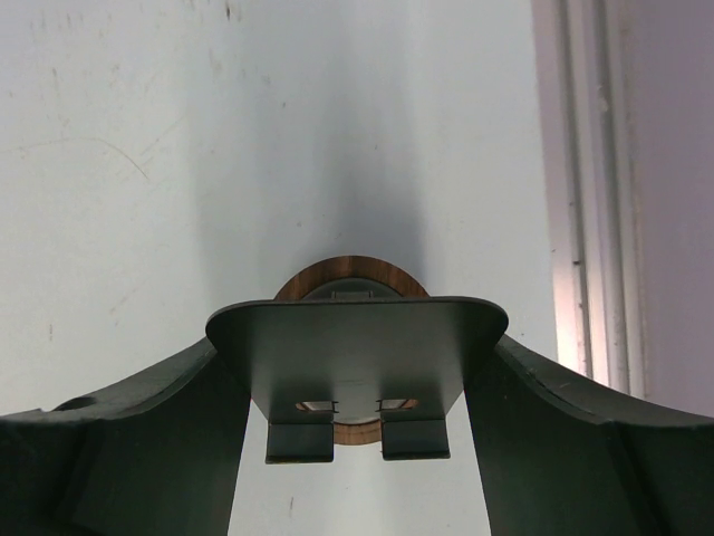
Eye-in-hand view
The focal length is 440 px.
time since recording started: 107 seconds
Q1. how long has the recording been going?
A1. 107 seconds

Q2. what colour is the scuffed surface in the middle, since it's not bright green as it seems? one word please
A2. white

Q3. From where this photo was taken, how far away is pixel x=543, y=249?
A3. 25.9 centimeters

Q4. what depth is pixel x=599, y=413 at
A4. 6.5 centimeters

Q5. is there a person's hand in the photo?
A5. no, no hand in view

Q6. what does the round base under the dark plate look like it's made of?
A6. it looks like it's made of brown wood, at least around the rim.

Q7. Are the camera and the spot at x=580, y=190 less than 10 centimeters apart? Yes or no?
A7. no

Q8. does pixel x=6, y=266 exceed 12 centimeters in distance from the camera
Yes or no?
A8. yes

